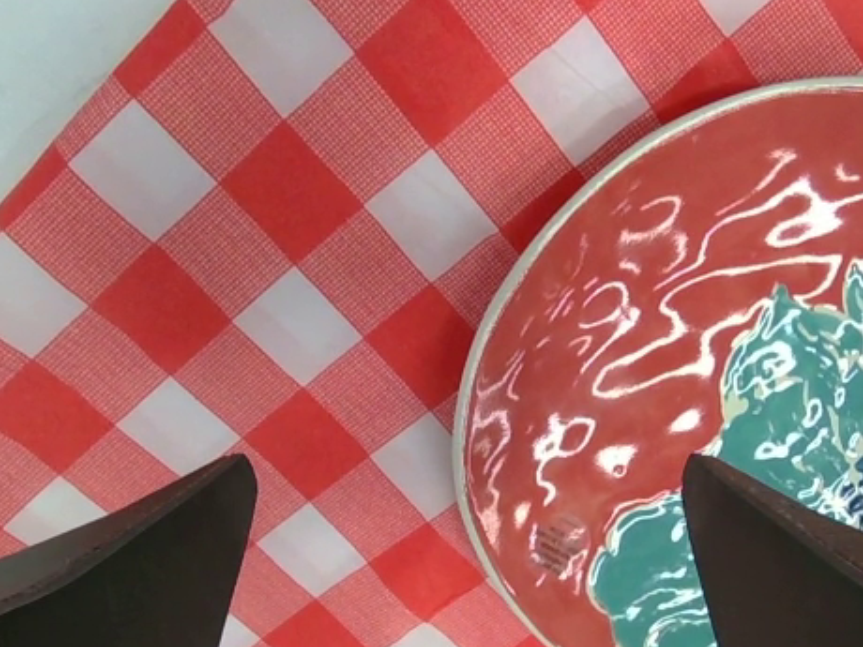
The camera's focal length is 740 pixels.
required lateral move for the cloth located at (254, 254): left
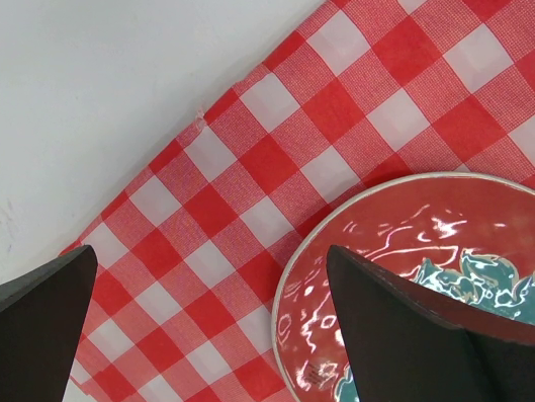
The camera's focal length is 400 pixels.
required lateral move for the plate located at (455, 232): right
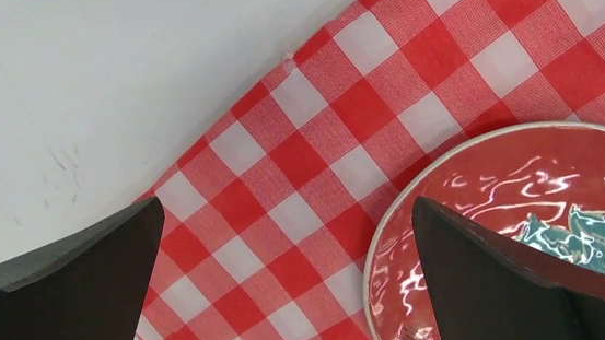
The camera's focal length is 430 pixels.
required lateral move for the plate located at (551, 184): right
